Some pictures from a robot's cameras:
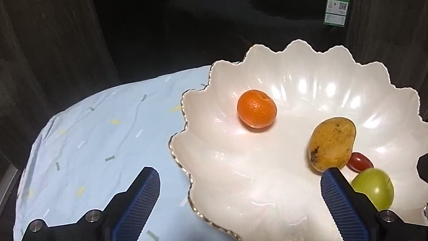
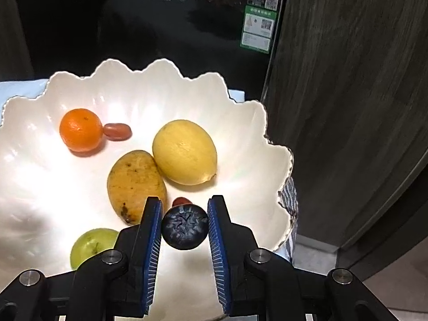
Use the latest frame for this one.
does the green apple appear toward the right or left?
left
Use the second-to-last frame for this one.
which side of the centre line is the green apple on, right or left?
right
